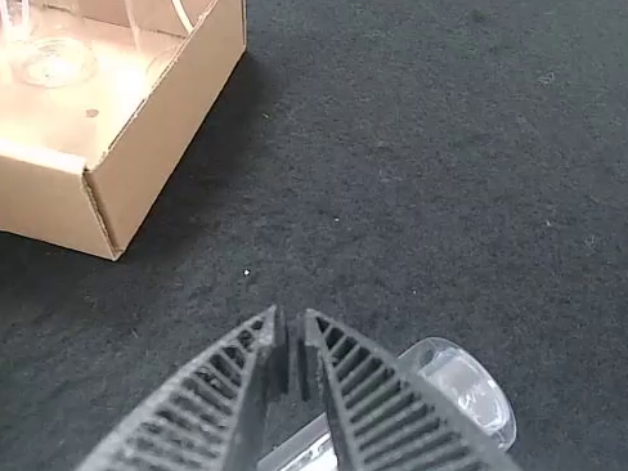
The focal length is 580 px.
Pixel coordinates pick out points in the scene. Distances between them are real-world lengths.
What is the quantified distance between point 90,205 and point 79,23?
0.191 metres

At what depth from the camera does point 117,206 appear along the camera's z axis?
0.253 metres

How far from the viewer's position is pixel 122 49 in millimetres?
364

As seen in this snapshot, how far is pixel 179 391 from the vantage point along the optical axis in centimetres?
10.7

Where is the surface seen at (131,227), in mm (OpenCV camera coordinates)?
(-81, -4, 267)

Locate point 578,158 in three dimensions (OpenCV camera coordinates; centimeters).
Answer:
(14.4, -4.2, 31.0)

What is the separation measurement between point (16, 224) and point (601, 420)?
259 millimetres

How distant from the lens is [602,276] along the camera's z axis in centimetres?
26.3

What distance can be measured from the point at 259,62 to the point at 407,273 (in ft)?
0.552

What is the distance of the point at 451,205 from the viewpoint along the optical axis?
0.287 metres

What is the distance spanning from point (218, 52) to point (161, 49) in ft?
0.202

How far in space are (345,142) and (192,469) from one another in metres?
0.242

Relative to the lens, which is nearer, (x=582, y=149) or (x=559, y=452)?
(x=559, y=452)

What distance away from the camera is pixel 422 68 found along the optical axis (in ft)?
1.163

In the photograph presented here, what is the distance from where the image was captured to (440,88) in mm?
343

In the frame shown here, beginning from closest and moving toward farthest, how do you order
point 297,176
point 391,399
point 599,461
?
point 391,399, point 599,461, point 297,176

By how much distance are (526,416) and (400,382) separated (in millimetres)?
139

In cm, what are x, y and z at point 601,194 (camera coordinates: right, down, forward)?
(14.9, -2.1, 29.4)

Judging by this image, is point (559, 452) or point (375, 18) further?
point (375, 18)

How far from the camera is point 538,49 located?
1.217 ft

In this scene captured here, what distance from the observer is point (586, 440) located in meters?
0.216

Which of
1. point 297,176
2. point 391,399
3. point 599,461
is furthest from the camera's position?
point 297,176

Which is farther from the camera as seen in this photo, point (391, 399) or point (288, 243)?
point (288, 243)
